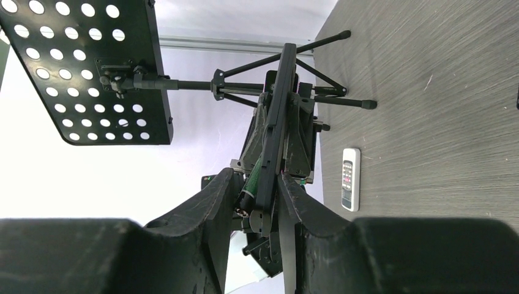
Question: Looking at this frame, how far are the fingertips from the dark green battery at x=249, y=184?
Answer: 0.8 centimetres

